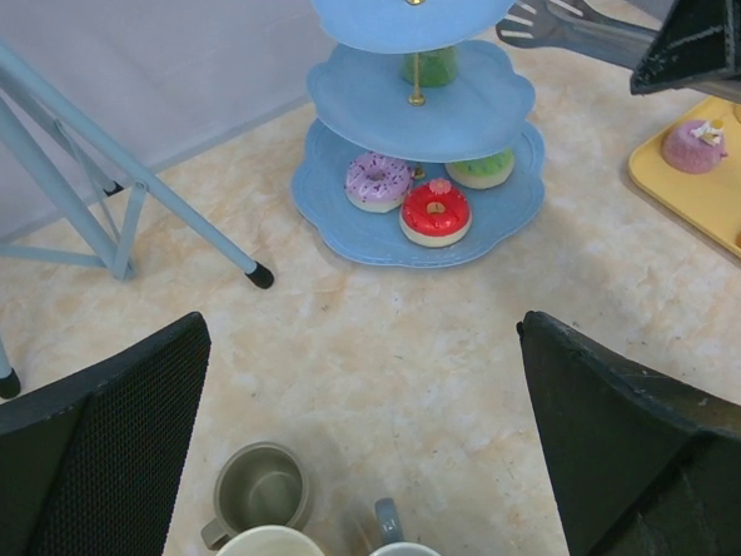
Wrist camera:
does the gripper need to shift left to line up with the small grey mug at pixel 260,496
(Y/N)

Y.

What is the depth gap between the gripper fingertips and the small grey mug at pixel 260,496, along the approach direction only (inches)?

1.7

